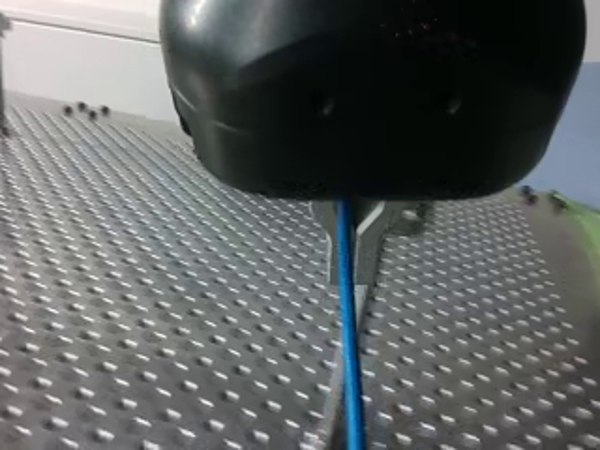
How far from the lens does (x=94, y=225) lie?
15.90 inches

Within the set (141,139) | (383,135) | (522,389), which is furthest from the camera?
(141,139)

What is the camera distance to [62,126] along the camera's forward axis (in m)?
0.61

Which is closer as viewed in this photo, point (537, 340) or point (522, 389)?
point (522, 389)

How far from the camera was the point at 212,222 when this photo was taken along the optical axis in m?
0.44

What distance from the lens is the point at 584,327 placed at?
365 millimetres

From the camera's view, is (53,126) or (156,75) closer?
(53,126)

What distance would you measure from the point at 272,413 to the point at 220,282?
122 mm

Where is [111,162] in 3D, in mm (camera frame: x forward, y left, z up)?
(531, 174, 58)

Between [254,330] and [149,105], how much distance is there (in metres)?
0.94

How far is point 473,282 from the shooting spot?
40.3cm

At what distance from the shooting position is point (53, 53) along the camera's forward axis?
3.800ft

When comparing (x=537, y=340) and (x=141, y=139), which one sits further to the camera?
(x=141, y=139)

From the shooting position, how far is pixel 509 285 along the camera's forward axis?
0.41 meters

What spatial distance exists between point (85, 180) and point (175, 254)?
147 millimetres

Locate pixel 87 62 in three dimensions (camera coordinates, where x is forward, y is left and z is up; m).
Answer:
(1.154, 0.422, 0.321)

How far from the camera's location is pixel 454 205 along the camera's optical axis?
1.819 feet

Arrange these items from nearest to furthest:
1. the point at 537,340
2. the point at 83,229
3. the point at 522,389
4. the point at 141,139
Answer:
the point at 522,389, the point at 537,340, the point at 83,229, the point at 141,139

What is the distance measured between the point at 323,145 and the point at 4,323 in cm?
26.2

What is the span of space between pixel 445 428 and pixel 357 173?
0.21m

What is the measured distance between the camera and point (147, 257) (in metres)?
0.37

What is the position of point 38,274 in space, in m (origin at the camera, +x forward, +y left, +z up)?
(0.334, 0.152, -0.029)

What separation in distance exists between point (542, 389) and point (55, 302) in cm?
26.5
